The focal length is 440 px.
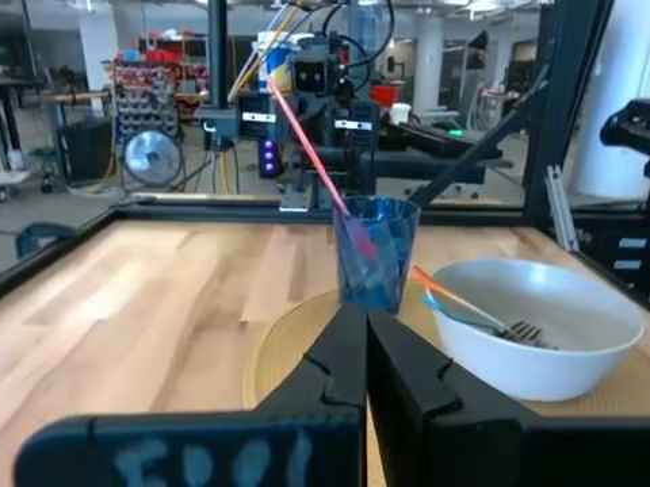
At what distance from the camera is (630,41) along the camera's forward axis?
10.452 feet

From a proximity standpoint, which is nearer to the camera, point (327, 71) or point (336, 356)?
point (336, 356)

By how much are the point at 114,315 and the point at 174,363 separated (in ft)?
0.314

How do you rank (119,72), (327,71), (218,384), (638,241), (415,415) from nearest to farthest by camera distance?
(415,415) → (218,384) → (327,71) → (638,241) → (119,72)

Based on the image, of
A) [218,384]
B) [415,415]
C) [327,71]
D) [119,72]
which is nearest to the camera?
[415,415]

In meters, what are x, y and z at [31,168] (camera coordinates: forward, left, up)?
(3.302, 2.207, 0.566)

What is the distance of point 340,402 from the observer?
0.061 m

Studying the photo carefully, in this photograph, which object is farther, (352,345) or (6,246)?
(6,246)

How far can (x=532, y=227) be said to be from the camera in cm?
71.8

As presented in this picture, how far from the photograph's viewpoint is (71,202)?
269.9cm

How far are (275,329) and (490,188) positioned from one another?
537 mm

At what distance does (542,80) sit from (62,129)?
144.03 inches

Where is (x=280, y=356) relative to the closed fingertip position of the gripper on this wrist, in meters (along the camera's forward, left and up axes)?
(0.247, 0.047, -0.072)

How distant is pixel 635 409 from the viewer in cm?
32.2

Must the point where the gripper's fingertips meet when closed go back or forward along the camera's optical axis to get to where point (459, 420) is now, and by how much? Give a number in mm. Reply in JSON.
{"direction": "back", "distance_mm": 55}

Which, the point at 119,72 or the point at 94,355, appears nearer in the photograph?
the point at 94,355

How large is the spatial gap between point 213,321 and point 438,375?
35.6cm

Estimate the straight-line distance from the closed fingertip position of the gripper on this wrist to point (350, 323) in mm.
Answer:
19

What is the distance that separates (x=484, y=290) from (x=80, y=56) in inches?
172.49

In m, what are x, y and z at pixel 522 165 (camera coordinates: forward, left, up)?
(0.756, -0.342, 0.135)

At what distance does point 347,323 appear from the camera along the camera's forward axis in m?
0.092

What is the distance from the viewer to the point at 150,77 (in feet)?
11.663

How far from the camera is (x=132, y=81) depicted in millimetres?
3559

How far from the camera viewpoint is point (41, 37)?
12.164 feet

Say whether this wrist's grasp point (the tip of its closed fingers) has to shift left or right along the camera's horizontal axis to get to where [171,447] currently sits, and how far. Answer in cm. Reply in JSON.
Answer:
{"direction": "left", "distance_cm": 2.4}

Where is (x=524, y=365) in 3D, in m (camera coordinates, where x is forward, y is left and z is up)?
(0.301, -0.139, -0.085)

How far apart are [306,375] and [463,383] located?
24mm
